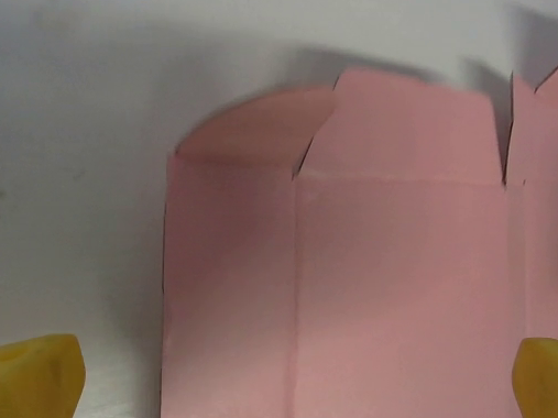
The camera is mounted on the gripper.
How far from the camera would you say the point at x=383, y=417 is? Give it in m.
0.164
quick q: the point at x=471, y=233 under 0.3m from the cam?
yes
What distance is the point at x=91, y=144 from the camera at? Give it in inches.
4.7
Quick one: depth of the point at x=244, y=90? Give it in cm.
14.0
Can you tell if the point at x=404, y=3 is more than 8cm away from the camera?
yes
